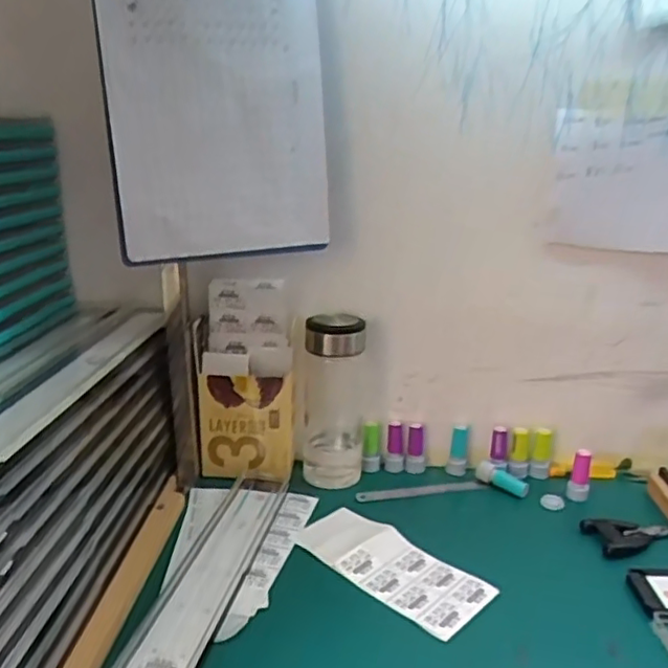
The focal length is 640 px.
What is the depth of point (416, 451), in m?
0.78
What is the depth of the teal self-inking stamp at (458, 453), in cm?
78.6
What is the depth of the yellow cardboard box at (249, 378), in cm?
75.2
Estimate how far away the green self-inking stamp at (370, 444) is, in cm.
78.8
